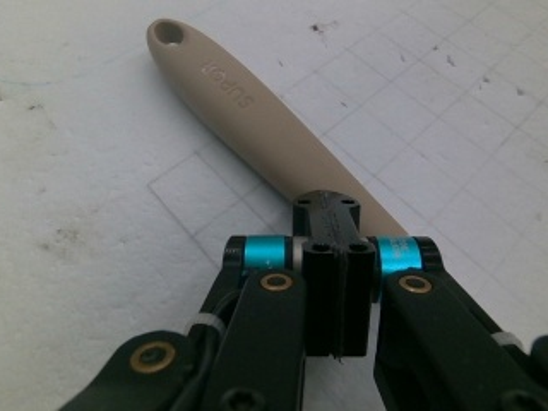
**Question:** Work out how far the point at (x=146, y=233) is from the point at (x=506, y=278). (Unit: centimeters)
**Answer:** 11 centimeters

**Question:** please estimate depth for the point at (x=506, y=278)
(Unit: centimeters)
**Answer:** 11 centimeters

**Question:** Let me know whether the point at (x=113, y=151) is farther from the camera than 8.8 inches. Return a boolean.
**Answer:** false

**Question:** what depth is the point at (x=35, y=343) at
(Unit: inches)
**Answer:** 4 inches

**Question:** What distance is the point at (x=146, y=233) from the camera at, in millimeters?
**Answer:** 114 millimeters

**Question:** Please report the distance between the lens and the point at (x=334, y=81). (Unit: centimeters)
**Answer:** 15 centimeters

